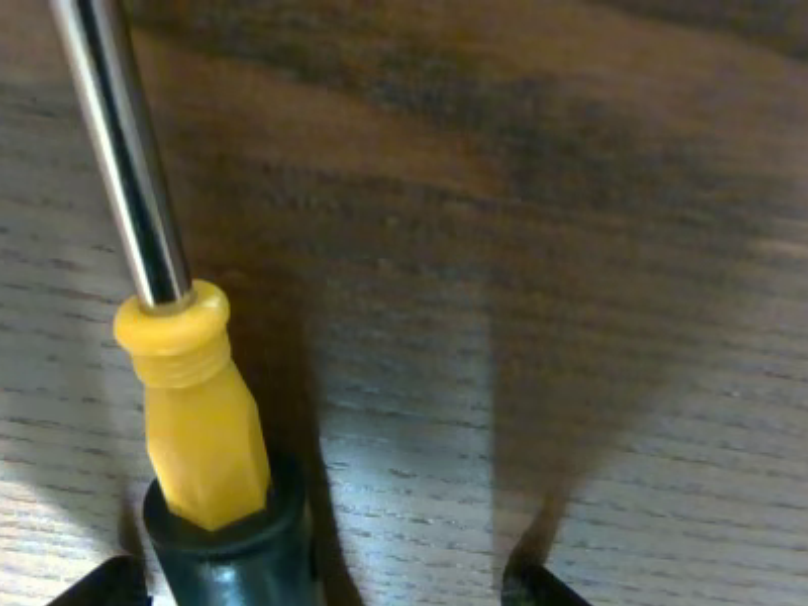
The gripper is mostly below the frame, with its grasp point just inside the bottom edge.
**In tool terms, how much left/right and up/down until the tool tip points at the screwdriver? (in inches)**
0.4 to the left, 1.2 up

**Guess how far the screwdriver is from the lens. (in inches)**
2.6

